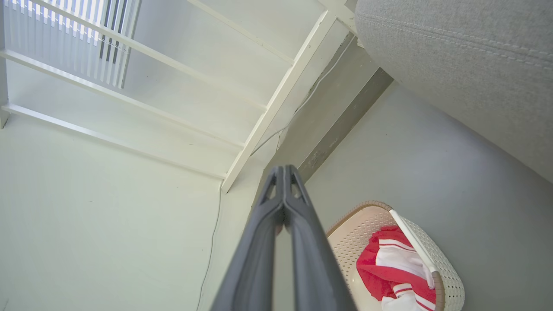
I'd like to know the distance between the point at 436,33 and the point at 411,280.
A) 9.1 inches
B) 14.1 inches
B
Does the camera see the point at 411,280 from a shorter distance than the point at 436,33?
A) No
B) Yes
A
How far into the scene is the point at 368,58, counting from the camera?
A) 112.6 inches
B) 43.3 inches
C) 26.8 inches
D) 69.8 inches
C
is the point at 47,137 nearer to camera compared to the point at 484,62
A) No
B) Yes
A
What distance separates the point at 395,98 from the camera?
A) 43.3 inches
B) 24.3 inches
C) 7.7 inches
D) 13.6 inches
B
Say the depth of the point at 416,58.
A) 5.9 inches
B) 10.0 inches
B
